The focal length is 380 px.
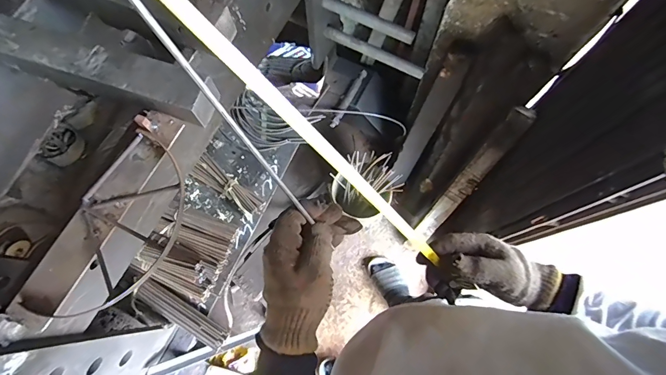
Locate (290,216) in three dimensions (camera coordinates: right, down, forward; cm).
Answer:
(-4.2, 2.9, 37.8)

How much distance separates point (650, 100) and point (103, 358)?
0.91 metres

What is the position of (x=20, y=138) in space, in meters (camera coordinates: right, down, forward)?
(-0.528, -0.083, 0.640)

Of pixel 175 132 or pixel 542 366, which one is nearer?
pixel 542 366

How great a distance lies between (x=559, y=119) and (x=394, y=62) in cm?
37.7

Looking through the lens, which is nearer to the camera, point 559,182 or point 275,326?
point 275,326

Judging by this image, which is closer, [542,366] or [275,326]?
[542,366]

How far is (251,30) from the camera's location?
2.036 ft

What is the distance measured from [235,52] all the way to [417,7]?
0.88m

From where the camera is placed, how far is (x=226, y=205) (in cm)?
101.2

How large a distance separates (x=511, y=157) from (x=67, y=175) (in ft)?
5.07

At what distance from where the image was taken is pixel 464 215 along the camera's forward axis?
3.787 feet

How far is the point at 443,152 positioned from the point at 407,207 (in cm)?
32.0

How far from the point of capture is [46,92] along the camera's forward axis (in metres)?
0.64

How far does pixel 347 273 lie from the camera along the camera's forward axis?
135.1 cm

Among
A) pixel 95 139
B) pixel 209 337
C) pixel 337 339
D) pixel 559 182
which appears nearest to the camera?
pixel 559 182

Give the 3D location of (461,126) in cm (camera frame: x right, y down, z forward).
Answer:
(35.4, -16.6, 104.2)

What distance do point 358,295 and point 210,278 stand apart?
58.7cm

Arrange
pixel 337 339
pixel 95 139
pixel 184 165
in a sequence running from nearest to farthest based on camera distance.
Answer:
pixel 184 165
pixel 337 339
pixel 95 139

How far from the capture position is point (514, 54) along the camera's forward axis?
88.0 cm

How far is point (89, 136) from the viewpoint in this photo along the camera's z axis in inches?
57.51

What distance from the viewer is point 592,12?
77.4 centimetres

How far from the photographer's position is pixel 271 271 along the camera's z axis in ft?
1.22
